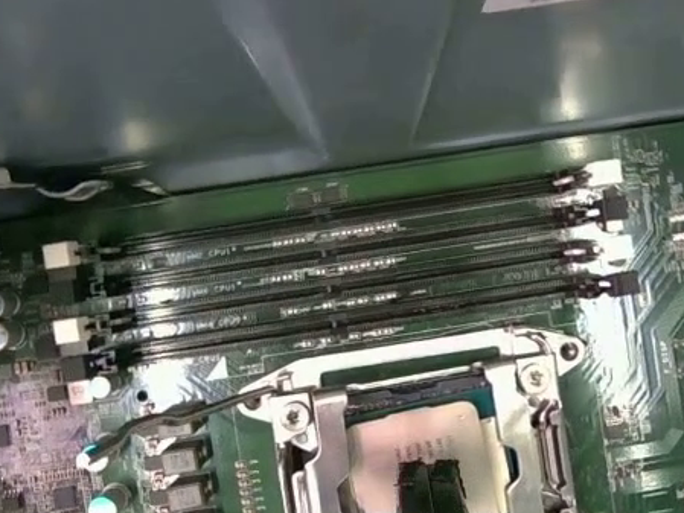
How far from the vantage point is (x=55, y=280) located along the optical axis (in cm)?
16.7

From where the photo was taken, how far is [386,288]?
176 millimetres

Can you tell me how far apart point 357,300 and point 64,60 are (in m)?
0.11

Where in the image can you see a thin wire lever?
(174, 414)

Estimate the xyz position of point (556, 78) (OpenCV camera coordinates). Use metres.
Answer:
(0.041, -0.034, 0.112)

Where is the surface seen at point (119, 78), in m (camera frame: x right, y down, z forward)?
(-0.032, -0.026, 0.090)

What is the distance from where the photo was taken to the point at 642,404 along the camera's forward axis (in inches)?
6.84

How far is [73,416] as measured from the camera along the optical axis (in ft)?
0.60

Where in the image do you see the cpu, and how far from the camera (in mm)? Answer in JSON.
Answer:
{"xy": [389, 439], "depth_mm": 170}

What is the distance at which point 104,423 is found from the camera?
18.2 cm

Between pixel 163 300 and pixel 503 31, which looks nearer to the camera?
pixel 503 31

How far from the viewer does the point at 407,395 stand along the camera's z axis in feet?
0.57

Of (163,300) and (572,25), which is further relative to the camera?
(163,300)

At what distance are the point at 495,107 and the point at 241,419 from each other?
11.3cm

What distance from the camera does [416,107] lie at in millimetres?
122

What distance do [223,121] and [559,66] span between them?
65 millimetres

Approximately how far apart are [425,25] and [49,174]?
10.9cm

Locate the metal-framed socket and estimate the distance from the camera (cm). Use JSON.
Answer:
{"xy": [546, 445], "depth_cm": 16.9}

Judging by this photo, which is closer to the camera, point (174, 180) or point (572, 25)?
point (572, 25)

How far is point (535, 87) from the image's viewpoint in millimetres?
118
